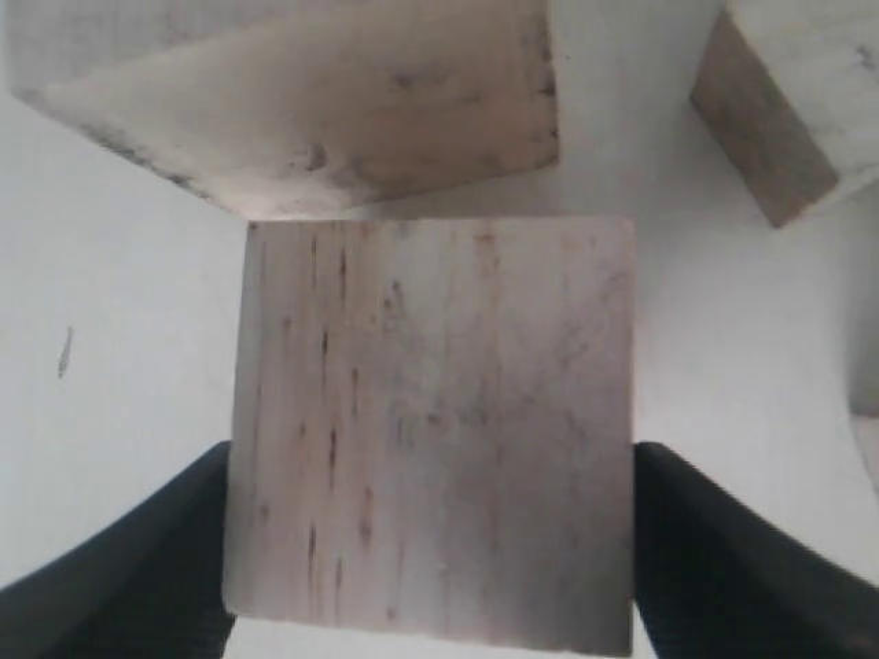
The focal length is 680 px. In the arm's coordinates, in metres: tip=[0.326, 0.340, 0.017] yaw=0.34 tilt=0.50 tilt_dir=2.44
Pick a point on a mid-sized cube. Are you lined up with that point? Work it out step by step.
Mid-sized cube: at (433, 426)
Spot straight below the gripper: (446, 491)
Error right in the image ≈ 0.004 m
Error up in the image ≈ 0.014 m
Image right, in the arm's axes = (cos(yaw), sin(yaw)) = (cos(0.34), sin(0.34)) = (0.943, 0.333)
Image up, in the arm's axes = (-sin(yaw), cos(yaw)) = (-0.333, 0.943)
Move = error right · image right + error up · image up = 0.004 · (0.943, 0.333) + 0.014 · (-0.333, 0.943) = (-0.001, 0.015) m
New position = tip + move = (0.326, 0.340) + (-0.001, 0.015) = (0.325, 0.355) m
Length of the move = √((-0.001)² + 0.015²) = 0.015 m
Lined up (within 0.02 m)? 0.015 < 0.02, so yes
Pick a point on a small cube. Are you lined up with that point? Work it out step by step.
Small cube: at (797, 98)
Spot straight below the gripper: (446, 491)
Error right in the image ≈ 0.057 m
Error up in the image ≈ 0.067 m
Image right, in the arm's axes = (cos(yaw), sin(yaw)) = (cos(0.34), sin(0.34)) = (0.943, 0.333)
Image up, in the arm's axes = (-sin(yaw), cos(yaw)) = (-0.333, 0.943)
Move = error right · image right + error up · image up = 0.057 · (0.943, 0.333) + 0.067 · (-0.333, 0.943) = (0.031, 0.082) m
New position = tip + move = (0.326, 0.340) + (0.031, 0.082) = (0.357, 0.422) m
Length of the move = √(0.031² + 0.082²) = 0.088 m
Lined up (within 0.02 m)? 0.088 ≥ 0.02, so no
